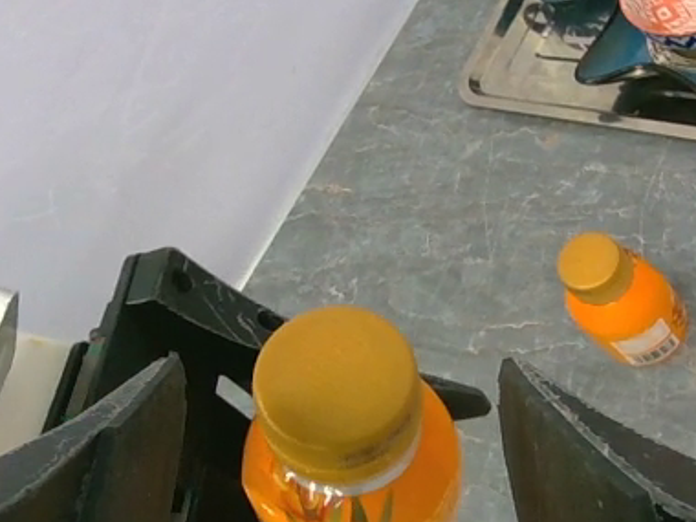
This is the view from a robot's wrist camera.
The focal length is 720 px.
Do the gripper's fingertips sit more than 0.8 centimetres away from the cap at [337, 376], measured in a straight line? Yes
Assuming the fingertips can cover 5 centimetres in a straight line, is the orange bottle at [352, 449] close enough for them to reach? Yes
